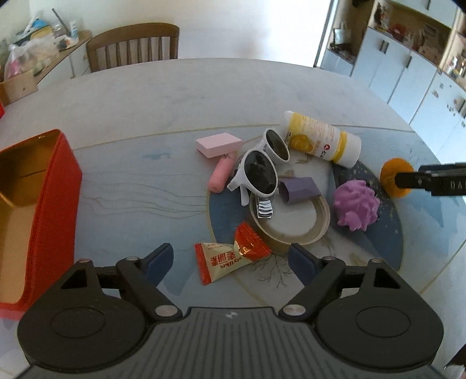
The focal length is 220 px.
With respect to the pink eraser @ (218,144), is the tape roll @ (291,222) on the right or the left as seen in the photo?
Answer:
right
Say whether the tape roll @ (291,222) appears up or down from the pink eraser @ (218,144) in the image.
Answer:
down
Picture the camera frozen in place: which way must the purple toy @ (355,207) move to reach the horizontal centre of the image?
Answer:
left
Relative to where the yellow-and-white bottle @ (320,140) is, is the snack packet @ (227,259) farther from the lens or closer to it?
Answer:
closer
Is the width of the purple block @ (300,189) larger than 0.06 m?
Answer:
No
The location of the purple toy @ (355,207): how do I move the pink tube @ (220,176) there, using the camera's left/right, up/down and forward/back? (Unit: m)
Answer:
right: 0.126, then down: 0.030, then back: 0.038
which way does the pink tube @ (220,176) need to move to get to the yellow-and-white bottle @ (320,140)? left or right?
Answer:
right
